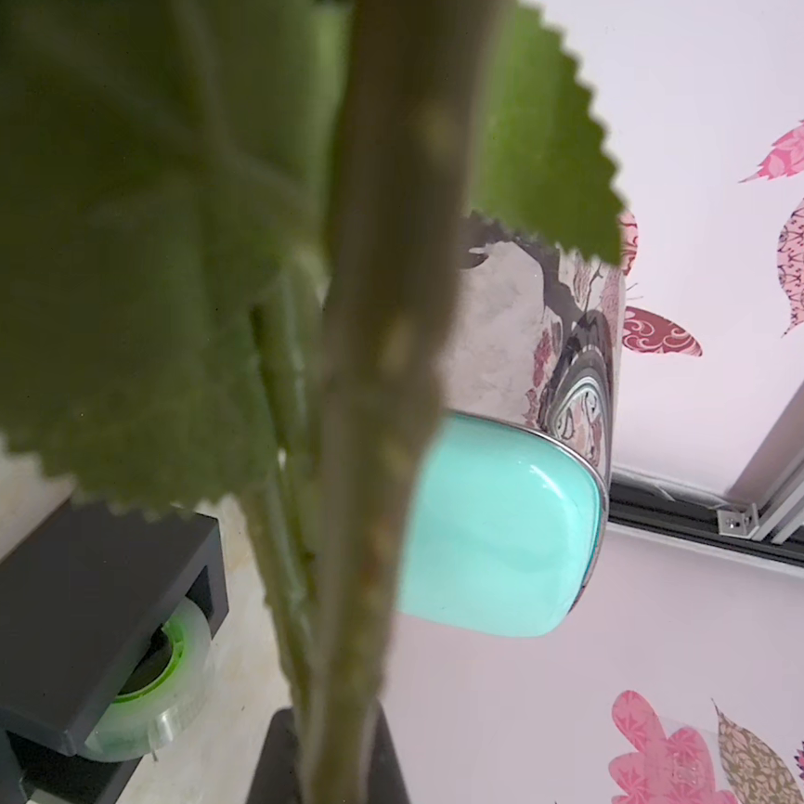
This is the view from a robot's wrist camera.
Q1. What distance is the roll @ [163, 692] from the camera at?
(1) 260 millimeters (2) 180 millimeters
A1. (2)

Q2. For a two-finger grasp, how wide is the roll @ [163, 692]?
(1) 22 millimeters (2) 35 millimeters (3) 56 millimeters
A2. (1)

